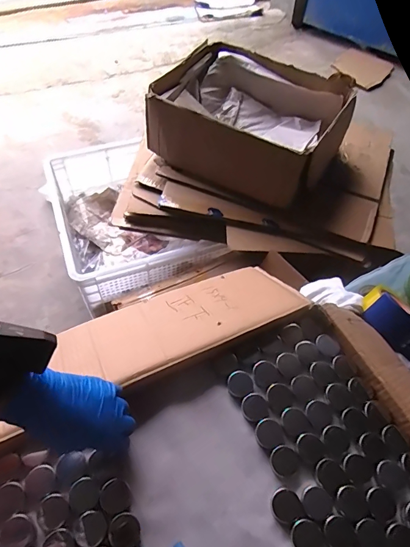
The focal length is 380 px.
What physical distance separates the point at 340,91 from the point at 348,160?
21.6cm

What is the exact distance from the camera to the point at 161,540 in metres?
0.41

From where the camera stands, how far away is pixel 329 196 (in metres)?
1.14

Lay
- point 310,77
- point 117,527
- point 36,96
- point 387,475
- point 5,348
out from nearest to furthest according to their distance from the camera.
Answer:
point 5,348 → point 387,475 → point 117,527 → point 310,77 → point 36,96

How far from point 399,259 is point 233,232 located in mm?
447

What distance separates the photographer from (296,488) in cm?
44.1

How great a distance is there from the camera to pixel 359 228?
42.68 inches

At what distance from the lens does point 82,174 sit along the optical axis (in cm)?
140.8

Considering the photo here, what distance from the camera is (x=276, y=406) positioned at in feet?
1.60

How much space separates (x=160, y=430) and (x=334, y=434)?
218mm

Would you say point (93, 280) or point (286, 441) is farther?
point (93, 280)

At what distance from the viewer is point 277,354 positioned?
527 millimetres

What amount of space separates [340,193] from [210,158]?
0.41 m

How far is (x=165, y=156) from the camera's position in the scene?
117.2cm

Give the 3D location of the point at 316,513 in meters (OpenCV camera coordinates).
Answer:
(0.126, 0.271, 0.426)

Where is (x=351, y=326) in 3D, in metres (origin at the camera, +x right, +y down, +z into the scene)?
(0.211, 0.077, 0.539)

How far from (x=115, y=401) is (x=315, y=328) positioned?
296 mm

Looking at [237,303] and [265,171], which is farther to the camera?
[265,171]

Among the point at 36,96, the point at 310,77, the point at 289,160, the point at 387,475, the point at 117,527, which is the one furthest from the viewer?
the point at 36,96

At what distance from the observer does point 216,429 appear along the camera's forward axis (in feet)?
1.55

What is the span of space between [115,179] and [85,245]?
0.30 m

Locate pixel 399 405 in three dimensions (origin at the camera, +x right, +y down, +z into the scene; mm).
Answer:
(248, 168, 479)
